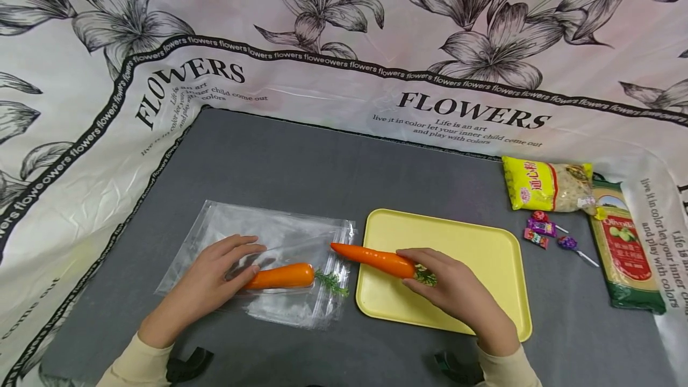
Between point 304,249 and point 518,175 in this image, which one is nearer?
point 304,249

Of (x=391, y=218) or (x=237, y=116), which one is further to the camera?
(x=237, y=116)

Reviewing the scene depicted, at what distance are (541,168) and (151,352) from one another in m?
0.769

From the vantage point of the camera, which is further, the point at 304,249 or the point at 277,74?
the point at 277,74

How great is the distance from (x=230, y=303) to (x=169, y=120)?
1.321 feet

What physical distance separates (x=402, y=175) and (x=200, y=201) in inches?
17.00

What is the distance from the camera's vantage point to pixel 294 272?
44.5 centimetres

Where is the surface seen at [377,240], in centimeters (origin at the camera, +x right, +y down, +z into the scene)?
(7.5, 10.0, 50.7)

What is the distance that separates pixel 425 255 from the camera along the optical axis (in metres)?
0.397

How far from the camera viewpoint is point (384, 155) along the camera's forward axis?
2.032 ft

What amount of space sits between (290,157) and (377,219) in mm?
250

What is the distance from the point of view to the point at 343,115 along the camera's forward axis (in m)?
0.604

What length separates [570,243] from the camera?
521 millimetres

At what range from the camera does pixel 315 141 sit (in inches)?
24.77

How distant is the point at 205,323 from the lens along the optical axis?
43.1cm

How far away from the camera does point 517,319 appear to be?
458 millimetres

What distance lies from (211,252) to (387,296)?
306 mm

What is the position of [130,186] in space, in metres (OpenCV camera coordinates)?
(-0.365, -0.016, 0.457)

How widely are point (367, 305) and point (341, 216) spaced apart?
18.7 centimetres

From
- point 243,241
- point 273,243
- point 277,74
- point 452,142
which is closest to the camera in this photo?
point 243,241

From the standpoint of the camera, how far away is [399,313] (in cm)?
45.6

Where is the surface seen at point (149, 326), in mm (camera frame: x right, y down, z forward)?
(-233, 180, 321)

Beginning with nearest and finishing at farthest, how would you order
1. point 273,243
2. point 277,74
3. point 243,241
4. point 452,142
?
point 243,241 < point 273,243 < point 277,74 < point 452,142
